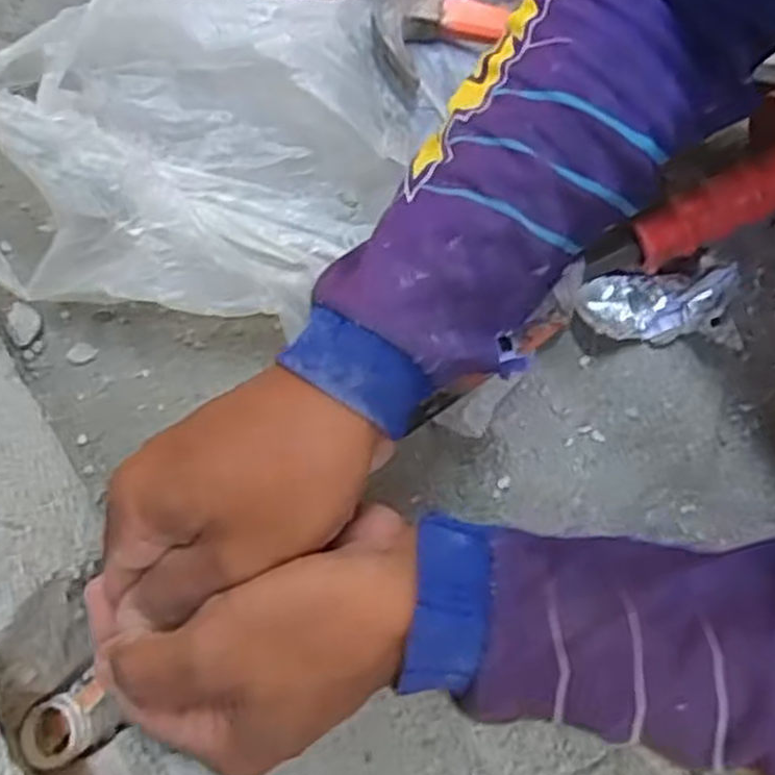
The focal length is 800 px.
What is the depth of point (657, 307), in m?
0.391
